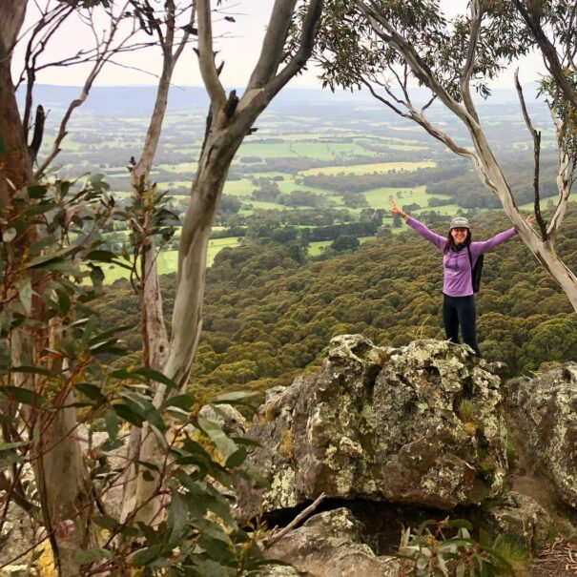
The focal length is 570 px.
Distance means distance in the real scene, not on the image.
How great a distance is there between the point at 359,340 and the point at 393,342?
1140 cm

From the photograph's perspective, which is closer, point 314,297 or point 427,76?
point 427,76

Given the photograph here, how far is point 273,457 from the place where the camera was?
4.50m

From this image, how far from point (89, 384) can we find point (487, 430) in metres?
3.66

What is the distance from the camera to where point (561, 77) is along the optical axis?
5.81 meters

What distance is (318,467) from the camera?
402 cm

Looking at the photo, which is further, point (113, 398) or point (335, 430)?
point (335, 430)

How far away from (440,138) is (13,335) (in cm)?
622

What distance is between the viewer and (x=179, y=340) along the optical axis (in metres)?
2.31

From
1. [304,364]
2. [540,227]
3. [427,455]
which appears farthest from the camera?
[304,364]

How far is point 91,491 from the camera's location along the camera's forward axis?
5.59 ft

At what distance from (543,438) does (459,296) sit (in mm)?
1286

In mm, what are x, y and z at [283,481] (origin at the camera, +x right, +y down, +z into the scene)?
(-36, 1453, 4281)

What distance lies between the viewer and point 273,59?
7.27 ft

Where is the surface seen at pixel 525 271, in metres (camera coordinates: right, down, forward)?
(9.31, -0.68, 22.36)

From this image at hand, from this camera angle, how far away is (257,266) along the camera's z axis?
124ft

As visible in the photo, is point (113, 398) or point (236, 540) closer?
point (113, 398)

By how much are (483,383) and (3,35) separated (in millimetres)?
3842

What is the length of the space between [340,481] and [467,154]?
4.39 m

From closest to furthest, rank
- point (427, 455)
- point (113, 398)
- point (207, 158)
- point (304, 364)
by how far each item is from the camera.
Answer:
point (113, 398) < point (207, 158) < point (427, 455) < point (304, 364)

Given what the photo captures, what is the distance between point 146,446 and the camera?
220 centimetres

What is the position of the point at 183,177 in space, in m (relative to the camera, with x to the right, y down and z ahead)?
(-12.37, -13.04, 66.94)

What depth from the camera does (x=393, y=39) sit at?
6.62 metres
